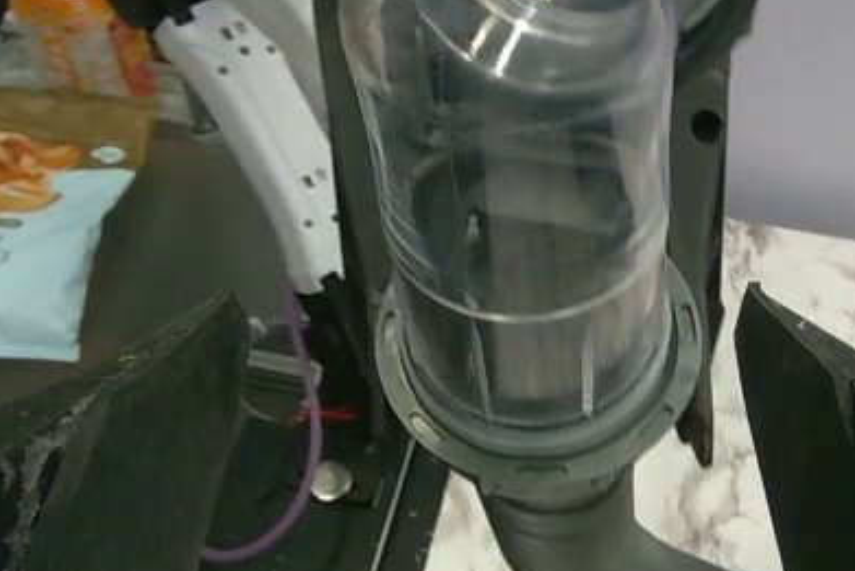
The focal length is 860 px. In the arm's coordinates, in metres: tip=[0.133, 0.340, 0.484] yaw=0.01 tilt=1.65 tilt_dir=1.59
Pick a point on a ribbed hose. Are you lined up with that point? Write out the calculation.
Ribbed hose: pixel (587, 561)
Where the gripper would land if lowered straight down: (491, 319)
Offset right in the image ≈ 0.029 m
Offset up in the image ≈ -0.003 m
Image right, in the arm's axes = (cos(yaw), sin(yaw)) = (cos(0.01), sin(0.01)) = (1.000, 0.010)
Image up, in the arm's axes = (-sin(yaw), cos(yaw)) = (-0.010, 1.000)
Move = offset right × image right + offset up × image up = 0.029 × (1.000, 0.010) + (-0.003) × (-0.010, 1.000) = (0.029, -0.003) m
Target = tip + move = (0.133, 0.340) + (0.029, -0.003) = (0.162, 0.337) m
Length of the move = √(0.029² + (-0.003)²) = 0.029 m
Lined up (within 0.02 m)? 0.029 ≥ 0.02, so no
